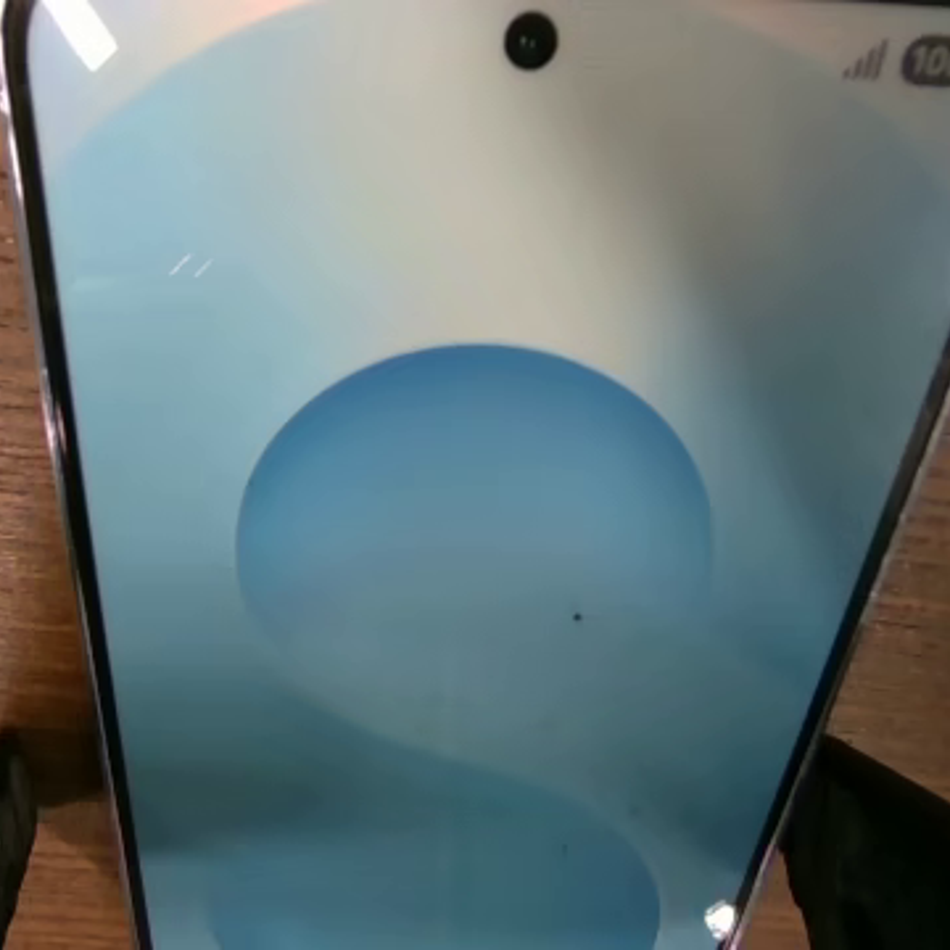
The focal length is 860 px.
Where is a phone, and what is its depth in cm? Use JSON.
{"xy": [505, 273], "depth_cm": 6.4}
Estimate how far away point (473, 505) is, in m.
0.073
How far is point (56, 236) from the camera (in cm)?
6.4
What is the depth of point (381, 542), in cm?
7.4
